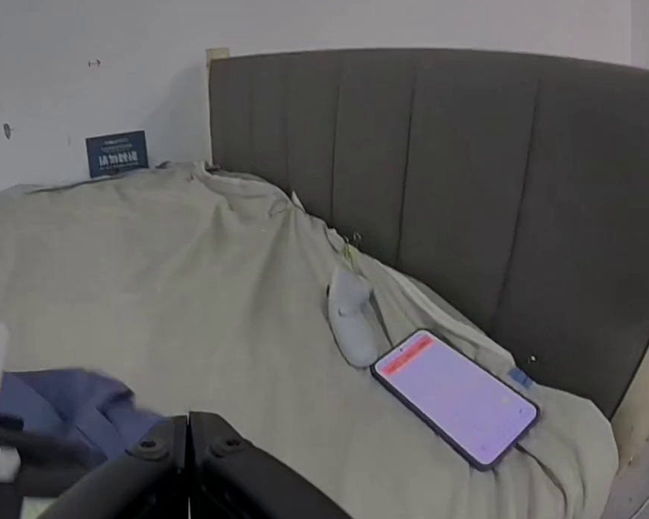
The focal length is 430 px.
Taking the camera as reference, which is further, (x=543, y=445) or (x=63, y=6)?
(x=63, y=6)

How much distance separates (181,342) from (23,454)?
0.961 ft

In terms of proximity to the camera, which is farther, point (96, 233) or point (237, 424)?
point (96, 233)

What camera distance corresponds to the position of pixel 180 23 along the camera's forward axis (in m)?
1.060

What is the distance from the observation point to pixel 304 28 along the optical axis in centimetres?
128.9

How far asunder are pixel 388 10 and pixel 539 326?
144.2 centimetres

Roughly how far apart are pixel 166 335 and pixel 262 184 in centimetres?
43.0

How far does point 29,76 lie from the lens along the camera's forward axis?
873 millimetres

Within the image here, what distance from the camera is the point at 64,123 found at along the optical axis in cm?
97.9

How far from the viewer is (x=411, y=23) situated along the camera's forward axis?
5.000 ft

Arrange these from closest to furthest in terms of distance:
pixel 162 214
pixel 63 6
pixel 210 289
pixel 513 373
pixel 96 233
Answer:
1. pixel 513 373
2. pixel 210 289
3. pixel 96 233
4. pixel 162 214
5. pixel 63 6

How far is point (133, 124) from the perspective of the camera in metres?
1.097

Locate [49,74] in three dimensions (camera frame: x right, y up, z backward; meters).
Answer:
(-0.714, 0.508, -0.904)

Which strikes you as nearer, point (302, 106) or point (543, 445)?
point (543, 445)

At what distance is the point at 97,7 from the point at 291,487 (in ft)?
4.118

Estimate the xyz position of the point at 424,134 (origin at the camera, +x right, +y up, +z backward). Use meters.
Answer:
(0.120, 0.139, -0.479)

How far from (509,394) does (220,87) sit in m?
0.945

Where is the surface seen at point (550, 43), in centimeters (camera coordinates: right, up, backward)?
(139.6, 117.1, -211.4)

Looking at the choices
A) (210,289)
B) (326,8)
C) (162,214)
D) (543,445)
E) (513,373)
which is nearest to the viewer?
(543,445)

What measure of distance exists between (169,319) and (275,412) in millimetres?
184

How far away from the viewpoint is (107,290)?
0.508m

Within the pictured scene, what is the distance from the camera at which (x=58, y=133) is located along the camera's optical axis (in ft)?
3.215

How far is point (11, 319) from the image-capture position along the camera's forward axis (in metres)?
0.424
